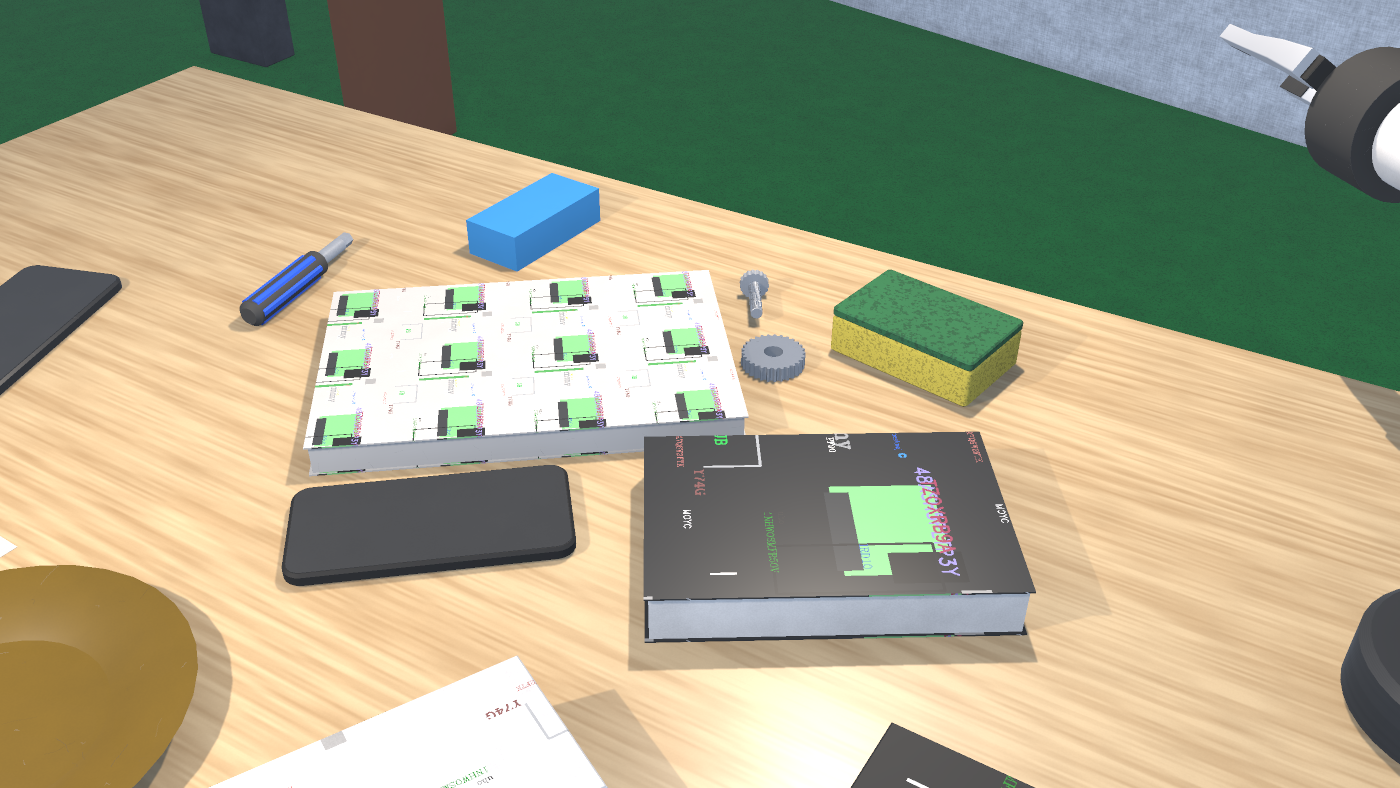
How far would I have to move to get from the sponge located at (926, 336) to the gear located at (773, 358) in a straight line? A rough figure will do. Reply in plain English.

As the crow flies, the sponge located at (926, 336) to the gear located at (773, 358) is 4 in.

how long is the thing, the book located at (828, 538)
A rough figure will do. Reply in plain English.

At its longest, the book located at (828, 538) measures roughly 7 in.

